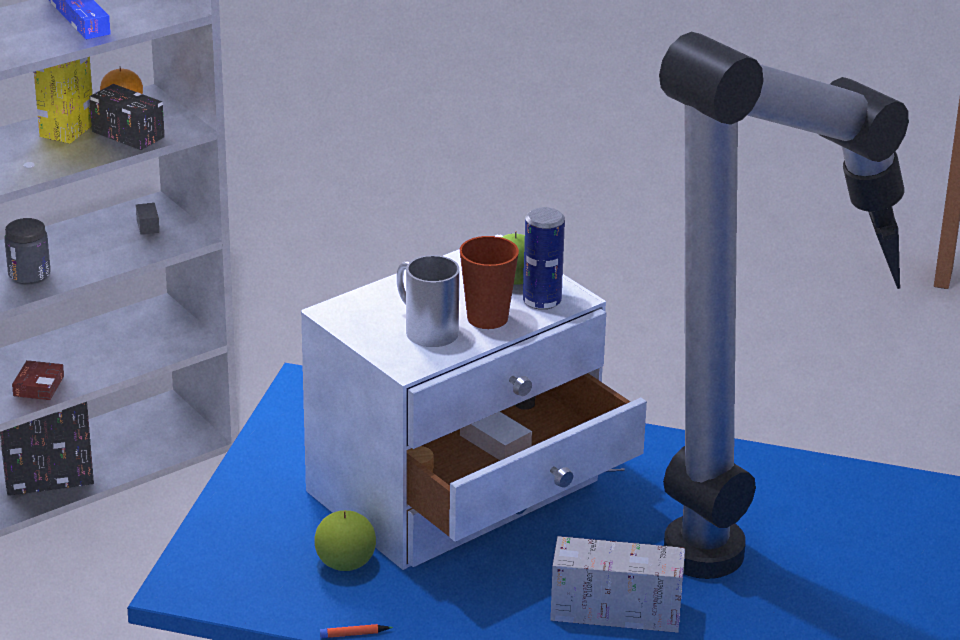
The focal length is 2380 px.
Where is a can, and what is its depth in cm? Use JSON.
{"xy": [543, 258], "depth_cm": 318.3}
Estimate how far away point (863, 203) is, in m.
3.167
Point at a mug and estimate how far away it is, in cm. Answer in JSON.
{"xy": [430, 299], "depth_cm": 310.6}
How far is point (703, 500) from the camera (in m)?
3.153
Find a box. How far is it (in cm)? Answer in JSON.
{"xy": [617, 584], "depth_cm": 308.9}
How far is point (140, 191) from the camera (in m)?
5.719
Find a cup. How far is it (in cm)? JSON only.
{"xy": [488, 279], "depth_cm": 313.3}
